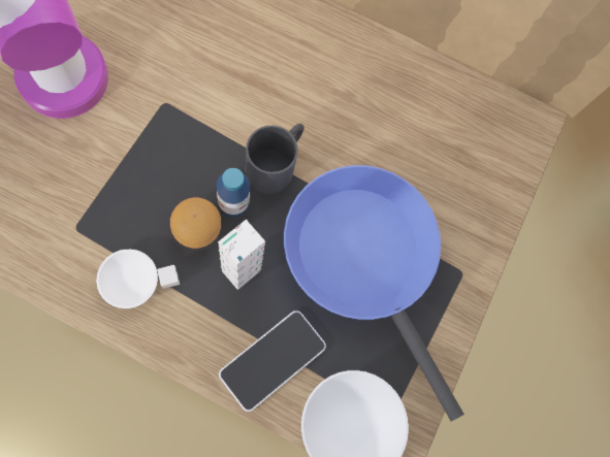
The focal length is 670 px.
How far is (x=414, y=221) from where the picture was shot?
1061mm

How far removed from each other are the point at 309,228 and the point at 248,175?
12.6 cm

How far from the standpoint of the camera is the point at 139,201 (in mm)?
1040

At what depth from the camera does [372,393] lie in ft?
3.226

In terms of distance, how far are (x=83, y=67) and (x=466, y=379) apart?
55.07 inches

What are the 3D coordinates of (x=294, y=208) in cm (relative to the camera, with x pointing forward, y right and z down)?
(102.0, -1.6, -3.0)

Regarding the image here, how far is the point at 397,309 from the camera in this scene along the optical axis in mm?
991

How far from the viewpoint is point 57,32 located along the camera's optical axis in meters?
0.863

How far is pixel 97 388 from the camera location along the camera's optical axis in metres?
1.839

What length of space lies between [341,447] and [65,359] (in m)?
1.135

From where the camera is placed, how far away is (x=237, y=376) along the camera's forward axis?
0.980 meters

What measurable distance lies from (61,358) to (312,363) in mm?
1103

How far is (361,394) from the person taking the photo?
38.92 inches

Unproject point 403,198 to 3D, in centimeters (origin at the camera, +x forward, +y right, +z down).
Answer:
(106.0, 15.5, -4.8)
